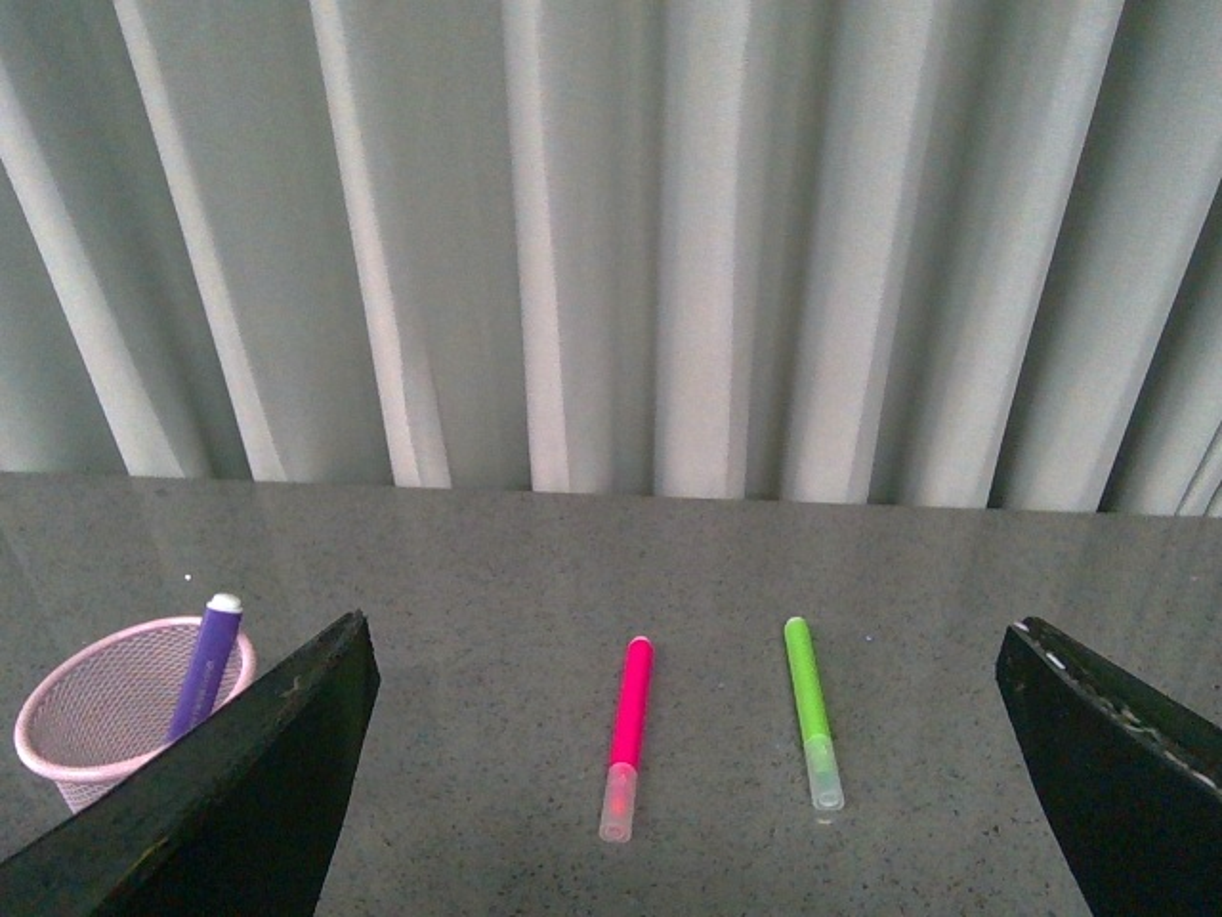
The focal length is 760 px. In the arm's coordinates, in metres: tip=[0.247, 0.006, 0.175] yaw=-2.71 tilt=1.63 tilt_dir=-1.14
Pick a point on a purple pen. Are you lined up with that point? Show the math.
Purple pen: at (222, 616)
Spot straight below the gripper: below the image
Offset right in the image ≈ -0.160 m
Offset up in the image ≈ 0.152 m
Image right, in the arm's axes = (cos(yaw), sin(yaw)) = (cos(-2.71), sin(-2.71)) = (-0.908, -0.418)
Image up, in the arm's axes = (-sin(yaw), cos(yaw)) = (0.418, -0.908)
Move = offset right × image right + offset up × image up = -0.160 × (-0.908, -0.418) + 0.152 × (0.418, -0.908) = (0.209, -0.071) m
Goal = tip + move = (0.247, 0.006) + (0.209, -0.071) = (0.456, -0.065) m
Length of the move = √(0.209² + (-0.071)²) = 0.221 m
Lined up (within 0.02 m)? 0.221 ≥ 0.02, so no
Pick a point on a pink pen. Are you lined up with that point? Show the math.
Pink pen: at (638, 660)
Spot straight below the gripper: below the image
Offset right in the image ≈ 0.001 m
Offset up in the image ≈ 0.277 m
Image right, in the arm's axes = (cos(yaw), sin(yaw)) = (cos(-2.71), sin(-2.71)) = (-0.908, -0.418)
Image up, in the arm's axes = (-sin(yaw), cos(yaw)) = (0.418, -0.908)
Move = offset right × image right + offset up × image up = 0.001 × (-0.908, -0.418) + 0.277 × (0.418, -0.908) = (0.115, -0.252) m
Goal = tip + move = (0.247, 0.006) + (0.115, -0.252) = (0.362, -0.246) m
Length of the move = √(0.115² + (-0.252)²) = 0.277 m
Lined up (within 0.02 m)? 0.277 ≥ 0.02, so no
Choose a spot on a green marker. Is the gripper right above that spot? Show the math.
Green marker: at (808, 696)
Spot straight below the gripper: below the image
Offset right in the image ≈ 0.097 m
Offset up in the image ≈ 0.249 m
Image right, in the arm's axes = (cos(yaw), sin(yaw)) = (cos(-2.71), sin(-2.71)) = (-0.908, -0.418)
Image up, in the arm's axes = (-sin(yaw), cos(yaw)) = (0.418, -0.908)
Move = offset right × image right + offset up × image up = 0.097 × (-0.908, -0.418) + 0.249 × (0.418, -0.908) = (0.016, -0.267) m
Goal = tip + move = (0.247, 0.006) + (0.016, -0.267) = (0.263, -0.261) m
Length of the move = √(0.016² + (-0.267)²) = 0.267 m
Lined up (within 0.02 m)? 0.267 ≥ 0.02, so no
